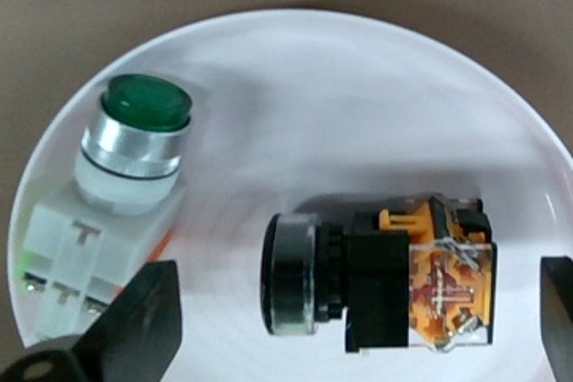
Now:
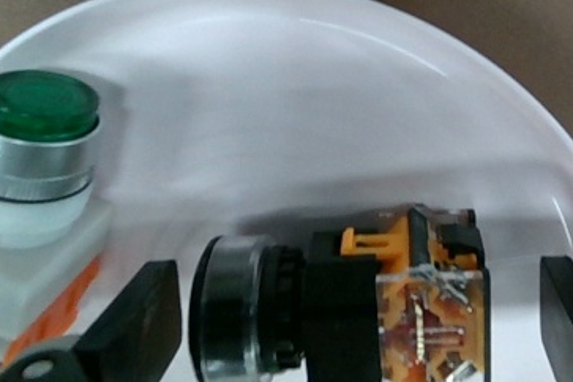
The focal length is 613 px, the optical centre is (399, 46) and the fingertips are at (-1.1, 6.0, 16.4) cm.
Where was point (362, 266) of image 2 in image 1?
[396, 238]
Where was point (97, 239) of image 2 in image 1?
[174, 213]
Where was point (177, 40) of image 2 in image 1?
[254, 56]
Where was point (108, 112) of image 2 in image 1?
[196, 111]
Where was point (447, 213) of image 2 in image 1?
[460, 201]
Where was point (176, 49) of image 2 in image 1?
[252, 63]
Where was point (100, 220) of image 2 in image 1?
[178, 197]
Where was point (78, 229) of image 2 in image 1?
[167, 203]
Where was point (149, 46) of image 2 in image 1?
[231, 60]
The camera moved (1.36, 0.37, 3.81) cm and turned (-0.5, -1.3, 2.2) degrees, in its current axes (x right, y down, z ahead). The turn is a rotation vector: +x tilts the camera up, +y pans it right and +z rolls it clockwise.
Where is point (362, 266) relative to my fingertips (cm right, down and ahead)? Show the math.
Match in image 1: (396, 238)
Lens distortion: small
Corrected for the turn = (396, 238) rotated by (0.5, 1.3, -2.2) degrees = (417, 232)
Parallax in x = 417 - 362 = 55 px
Pixels from centre = 417 - 399 = 18 px
Depth = (focal length * move right - pixels from centre * move ahead) / parallax = (613 * 1.36 - 18 * 3.81) / 55 = (833.68 - 68.58) / 55 = 765.1 / 55 = 13.9 cm
Right of the camera = (x - centre x) * depth / focal length = (362 - 399) * 13.9 / 613 = -0.8 cm
Down from the camera = (y - centre y) * depth / focal length = (266 - 46) * 13.9 / 613 = 5.0 cm
From the fingertips = (right, down, depth) - fingertips = (-0.8, 5.0, 13.9) - (-1.1, 6.0, 16.4) = (0.3, -1.0, -2.5) cm
Would closing now pinch that exact spot? maybe
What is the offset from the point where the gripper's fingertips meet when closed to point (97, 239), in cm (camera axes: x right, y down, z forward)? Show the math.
Match in image 1: (174, 213)
Lens distortion: small
Corrected for the turn = (174, 213) rotated by (0.5, 1.3, -2.2) degrees = (197, 214)
Parallax in x = 197 - 97 = 100 px
Pixels from centre = 197 - 399 = -202 px
Depth = (focal length * move right - pixels from centre * move ahead) / parallax = (613 * 1.36 - (-202) * 3.81) / 100 = (833.68 - (-769.62)) / 100 = 1603.3 / 100 = 16.0 cm
Right of the camera = (x - centre x) * depth / focal length = (97 - 399) * 16.0 / 613 = -7.9 cm
Down from the camera = (y - centre y) * depth / focal length = (239 - 46) * 16.0 / 613 = 5.0 cm
From the fingertips = (right, down, depth) - fingertips = (-7.9, 5.0, 16.0) - (-1.1, 6.0, 16.4) = (-6.8, -1.0, -0.4) cm
Would closing now pinch that exact spot? no
